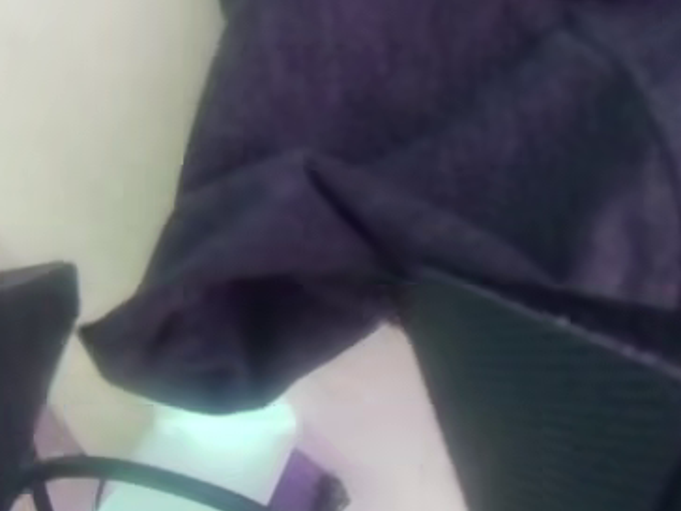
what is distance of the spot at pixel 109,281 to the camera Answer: I'd estimate 19.5 centimetres.
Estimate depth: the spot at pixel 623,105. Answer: I'd say 10.6 centimetres.
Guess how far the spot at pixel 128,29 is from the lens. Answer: It's 14.8 centimetres away.
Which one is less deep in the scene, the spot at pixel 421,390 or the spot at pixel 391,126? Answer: The spot at pixel 391,126 is nearer.
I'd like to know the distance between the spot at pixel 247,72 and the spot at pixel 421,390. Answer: Around 11.0 centimetres, point to point.
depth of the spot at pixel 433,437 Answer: About 19.6 centimetres.
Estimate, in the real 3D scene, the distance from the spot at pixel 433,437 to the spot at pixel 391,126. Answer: approx 11.4 centimetres
